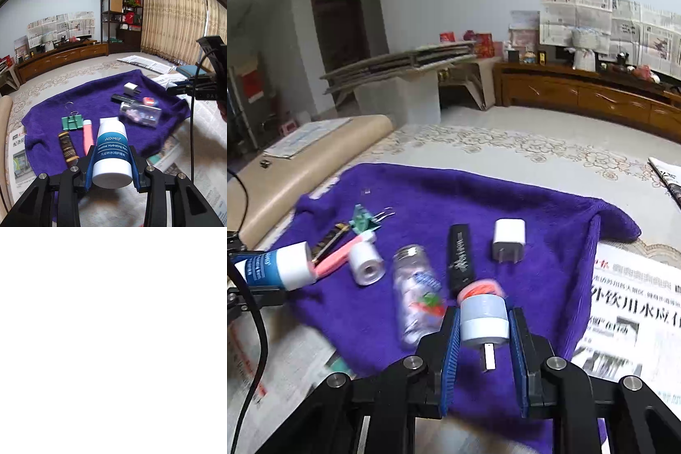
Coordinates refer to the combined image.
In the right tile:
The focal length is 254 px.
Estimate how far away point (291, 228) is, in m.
0.248
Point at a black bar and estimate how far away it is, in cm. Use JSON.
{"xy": [459, 258], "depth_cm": 21.9}
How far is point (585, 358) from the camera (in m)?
0.167
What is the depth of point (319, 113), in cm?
254.7
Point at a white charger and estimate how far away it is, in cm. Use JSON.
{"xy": [509, 240], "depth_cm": 21.0}
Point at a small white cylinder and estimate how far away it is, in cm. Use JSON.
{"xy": [366, 262], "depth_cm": 20.5}
